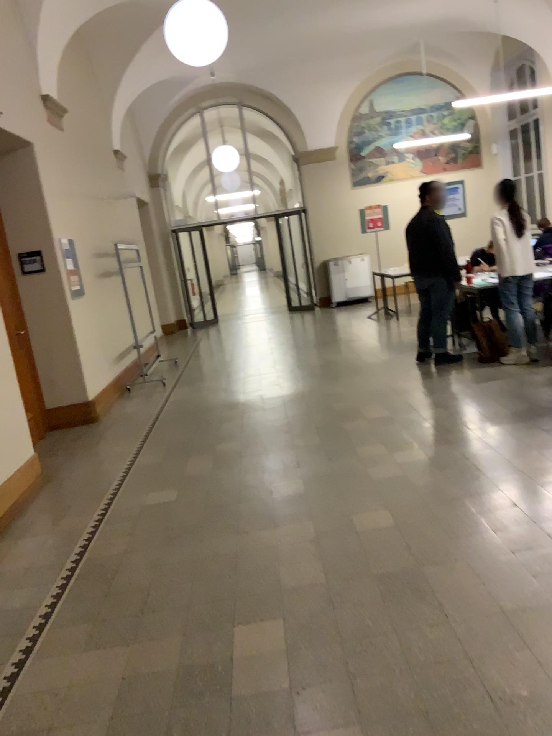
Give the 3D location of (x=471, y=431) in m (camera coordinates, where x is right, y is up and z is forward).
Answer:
(1.35, -0.49, 4.20)

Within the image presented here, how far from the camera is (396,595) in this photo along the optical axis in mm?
2441

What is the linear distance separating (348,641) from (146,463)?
8.60ft

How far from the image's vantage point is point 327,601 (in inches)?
97.6

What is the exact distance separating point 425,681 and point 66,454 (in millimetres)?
3689

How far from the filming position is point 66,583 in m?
2.93

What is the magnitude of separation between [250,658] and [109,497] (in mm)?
2016

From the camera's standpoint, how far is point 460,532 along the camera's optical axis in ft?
9.37

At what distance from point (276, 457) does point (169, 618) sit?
1828 millimetres

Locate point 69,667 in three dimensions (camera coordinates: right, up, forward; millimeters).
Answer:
(-776, -1158, 2312)

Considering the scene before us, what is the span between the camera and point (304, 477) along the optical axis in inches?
150

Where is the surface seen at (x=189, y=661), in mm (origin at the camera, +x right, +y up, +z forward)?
(-309, -1097, 2232)

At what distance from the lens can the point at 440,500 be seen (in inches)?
127

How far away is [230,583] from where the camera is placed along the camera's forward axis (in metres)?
2.72

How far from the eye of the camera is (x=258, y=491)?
370cm

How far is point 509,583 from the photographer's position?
2.40 meters

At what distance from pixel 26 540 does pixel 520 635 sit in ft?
8.65
